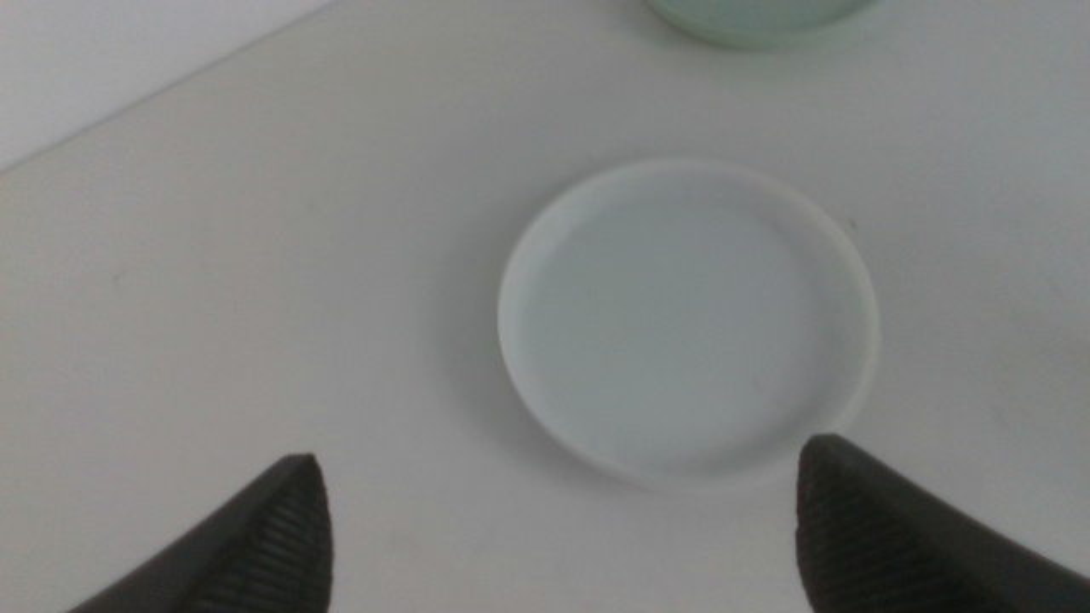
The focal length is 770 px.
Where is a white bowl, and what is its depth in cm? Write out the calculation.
Location: (690, 307)
Edge pixels: (499, 322), (877, 322)
Size in pixels = 877 - 499 = 378 px
Actual size ≈ 19.1 cm
Distance from the camera = focal length · actual size / size in pixels = 770 · 19.1 / 378 = 38.9 cm
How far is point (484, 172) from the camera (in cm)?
46.7
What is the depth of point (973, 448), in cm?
37.0
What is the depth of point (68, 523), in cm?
37.8
